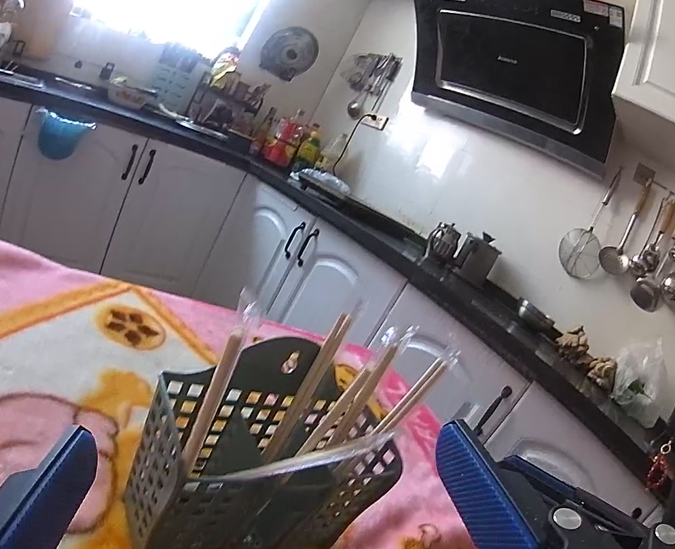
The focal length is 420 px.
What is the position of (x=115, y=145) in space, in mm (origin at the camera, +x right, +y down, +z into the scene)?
(-686, -432, 1162)

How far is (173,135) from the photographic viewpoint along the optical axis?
4.207ft

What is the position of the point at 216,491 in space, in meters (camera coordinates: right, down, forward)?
(-0.064, 0.119, 0.201)

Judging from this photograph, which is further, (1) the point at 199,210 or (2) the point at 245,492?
(1) the point at 199,210

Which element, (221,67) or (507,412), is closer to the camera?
(507,412)

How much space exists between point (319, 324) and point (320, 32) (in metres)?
1.642

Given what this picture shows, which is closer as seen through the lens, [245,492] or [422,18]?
[245,492]

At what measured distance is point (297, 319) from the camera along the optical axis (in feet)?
4.096

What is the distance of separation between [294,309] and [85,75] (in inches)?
52.43

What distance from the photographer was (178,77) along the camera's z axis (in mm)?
1669

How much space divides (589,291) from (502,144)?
0.639 m

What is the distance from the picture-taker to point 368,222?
4.317 feet

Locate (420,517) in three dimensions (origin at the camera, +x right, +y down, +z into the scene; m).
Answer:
(0.105, 0.270, 0.414)

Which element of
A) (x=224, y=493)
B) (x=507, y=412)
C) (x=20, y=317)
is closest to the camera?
(x=224, y=493)

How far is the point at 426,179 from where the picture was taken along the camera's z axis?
5.553ft

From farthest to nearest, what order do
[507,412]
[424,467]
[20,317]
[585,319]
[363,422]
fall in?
[585,319] > [507,412] > [424,467] > [20,317] > [363,422]

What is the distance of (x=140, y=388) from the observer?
371 millimetres

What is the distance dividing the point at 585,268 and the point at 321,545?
48.78 inches

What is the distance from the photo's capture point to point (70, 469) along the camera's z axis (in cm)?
7.8

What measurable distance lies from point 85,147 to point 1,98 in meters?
0.333

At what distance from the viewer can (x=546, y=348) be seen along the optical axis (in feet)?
3.226

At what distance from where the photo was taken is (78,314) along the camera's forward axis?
1.376 ft

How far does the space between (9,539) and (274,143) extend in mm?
1862
